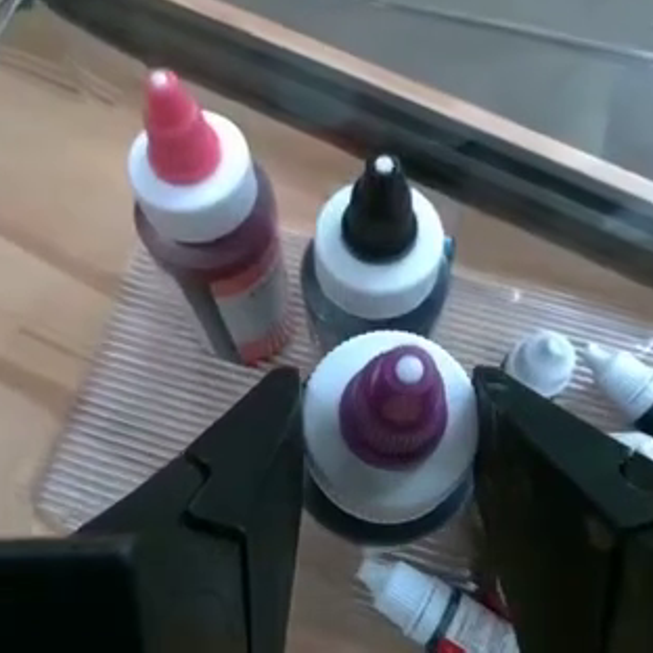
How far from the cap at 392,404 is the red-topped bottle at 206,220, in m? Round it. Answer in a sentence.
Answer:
I'd say 0.08 metres.
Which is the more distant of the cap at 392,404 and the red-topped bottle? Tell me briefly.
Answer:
Looks like the red-topped bottle.
